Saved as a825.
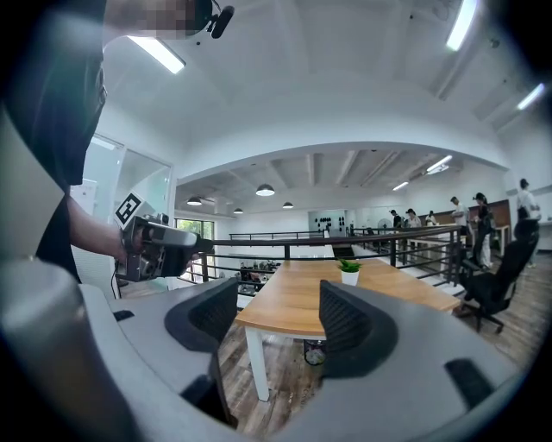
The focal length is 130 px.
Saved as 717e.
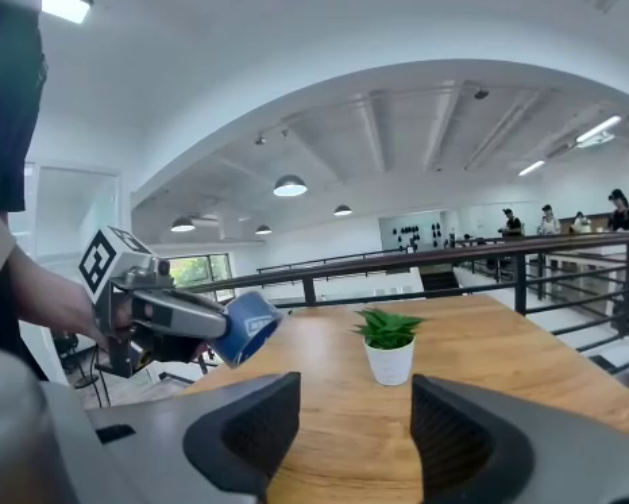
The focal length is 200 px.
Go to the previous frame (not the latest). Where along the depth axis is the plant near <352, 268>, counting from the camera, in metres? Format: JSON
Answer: {"result_m": 0.67}
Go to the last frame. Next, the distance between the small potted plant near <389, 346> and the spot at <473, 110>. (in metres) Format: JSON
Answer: {"result_m": 4.91}
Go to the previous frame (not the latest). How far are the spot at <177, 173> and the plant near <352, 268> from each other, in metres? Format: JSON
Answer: {"result_m": 3.04}
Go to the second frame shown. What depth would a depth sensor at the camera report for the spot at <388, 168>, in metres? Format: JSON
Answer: {"result_m": 6.15}
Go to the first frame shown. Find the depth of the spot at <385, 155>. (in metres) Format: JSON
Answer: {"result_m": 3.63}
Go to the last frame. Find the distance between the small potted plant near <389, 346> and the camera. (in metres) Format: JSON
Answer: {"result_m": 0.37}
